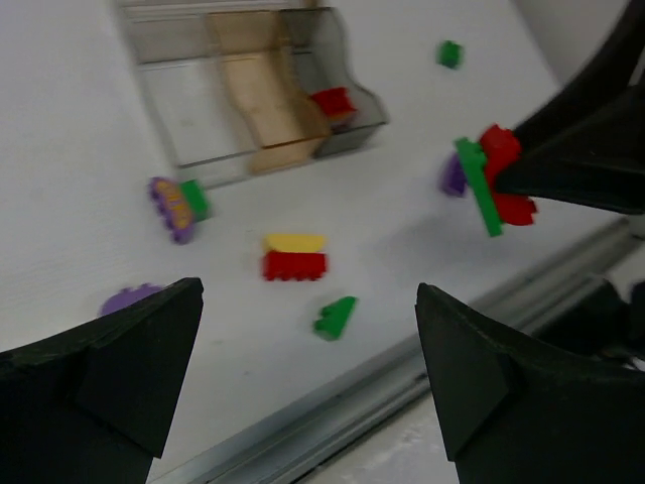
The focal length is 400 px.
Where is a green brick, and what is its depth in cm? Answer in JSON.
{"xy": [196, 197], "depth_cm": 37.3}
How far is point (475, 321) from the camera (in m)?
0.101
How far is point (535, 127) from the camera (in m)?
0.249
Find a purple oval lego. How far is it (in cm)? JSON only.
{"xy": [166, 194], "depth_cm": 36.3}
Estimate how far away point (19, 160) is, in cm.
35.4
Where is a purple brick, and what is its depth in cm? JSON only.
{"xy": [454, 176], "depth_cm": 51.6}
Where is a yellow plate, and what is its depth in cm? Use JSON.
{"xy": [280, 242], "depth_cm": 39.4}
